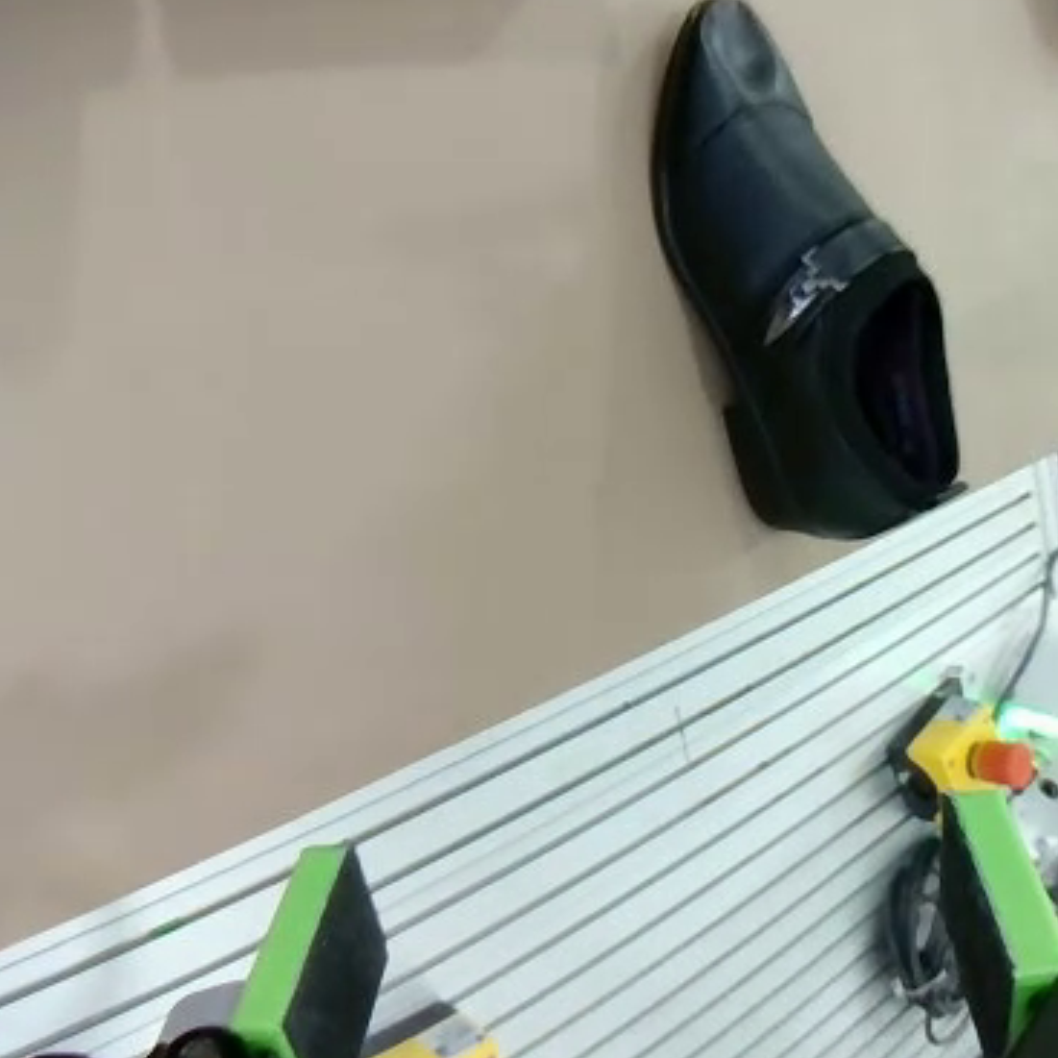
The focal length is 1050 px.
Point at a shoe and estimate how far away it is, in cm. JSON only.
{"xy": [814, 301], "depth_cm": 44.4}
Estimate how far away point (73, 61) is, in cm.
30.6
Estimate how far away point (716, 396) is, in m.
0.505
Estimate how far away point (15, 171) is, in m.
0.298
